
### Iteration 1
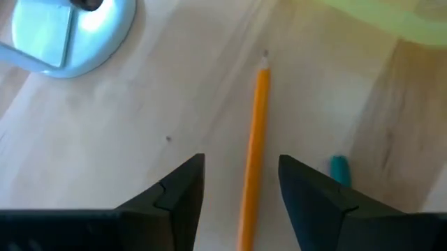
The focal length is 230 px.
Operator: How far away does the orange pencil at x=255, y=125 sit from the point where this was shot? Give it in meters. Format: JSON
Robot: {"answer_m": 0.128}
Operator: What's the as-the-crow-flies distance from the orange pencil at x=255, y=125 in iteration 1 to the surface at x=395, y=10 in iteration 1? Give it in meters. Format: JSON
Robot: {"answer_m": 0.102}
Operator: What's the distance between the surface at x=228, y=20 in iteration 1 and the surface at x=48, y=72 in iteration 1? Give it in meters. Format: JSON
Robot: {"answer_m": 0.127}

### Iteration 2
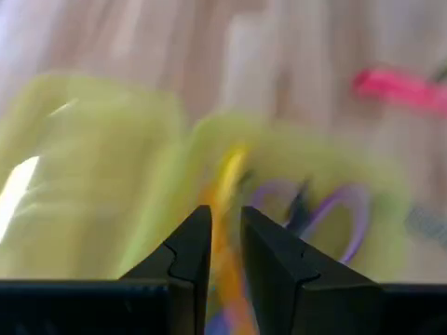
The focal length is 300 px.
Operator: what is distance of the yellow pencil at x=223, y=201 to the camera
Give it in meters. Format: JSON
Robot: {"answer_m": 0.217}
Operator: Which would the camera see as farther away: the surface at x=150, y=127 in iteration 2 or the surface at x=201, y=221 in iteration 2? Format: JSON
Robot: {"answer": "surface at x=150, y=127 in iteration 2"}
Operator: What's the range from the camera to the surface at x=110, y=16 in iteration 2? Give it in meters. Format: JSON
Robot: {"answer_m": 0.279}

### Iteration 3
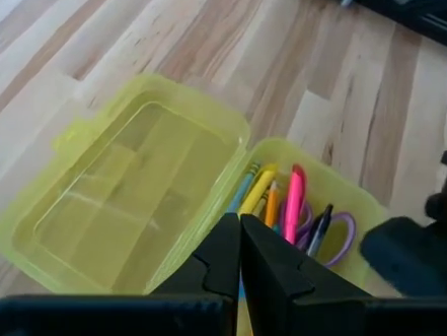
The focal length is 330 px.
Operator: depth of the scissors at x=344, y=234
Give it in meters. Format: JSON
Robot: {"answer_m": 0.333}
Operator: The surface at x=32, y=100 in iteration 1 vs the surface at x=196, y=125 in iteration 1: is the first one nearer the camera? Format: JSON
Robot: {"answer": false}
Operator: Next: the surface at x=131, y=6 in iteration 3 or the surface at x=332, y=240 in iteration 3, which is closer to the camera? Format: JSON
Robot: {"answer": "surface at x=332, y=240 in iteration 3"}
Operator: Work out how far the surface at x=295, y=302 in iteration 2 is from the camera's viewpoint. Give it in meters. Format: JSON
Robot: {"answer_m": 0.062}
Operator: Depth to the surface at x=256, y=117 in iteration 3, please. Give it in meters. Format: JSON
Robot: {"answer_m": 0.371}
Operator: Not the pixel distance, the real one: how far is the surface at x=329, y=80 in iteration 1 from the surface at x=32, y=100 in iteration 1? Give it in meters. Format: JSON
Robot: {"answer_m": 0.211}
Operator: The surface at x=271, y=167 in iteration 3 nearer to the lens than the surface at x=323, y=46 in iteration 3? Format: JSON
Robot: {"answer": true}
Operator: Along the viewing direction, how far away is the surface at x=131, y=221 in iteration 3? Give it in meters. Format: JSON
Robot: {"answer_m": 0.293}
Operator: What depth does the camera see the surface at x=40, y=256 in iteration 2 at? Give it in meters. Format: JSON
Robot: {"answer_m": 0.197}
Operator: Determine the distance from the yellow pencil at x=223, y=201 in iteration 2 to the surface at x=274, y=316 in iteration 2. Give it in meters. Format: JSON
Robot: {"answer_m": 0.145}
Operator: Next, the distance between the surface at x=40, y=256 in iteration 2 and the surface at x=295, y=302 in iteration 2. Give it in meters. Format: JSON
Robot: {"answer_m": 0.198}
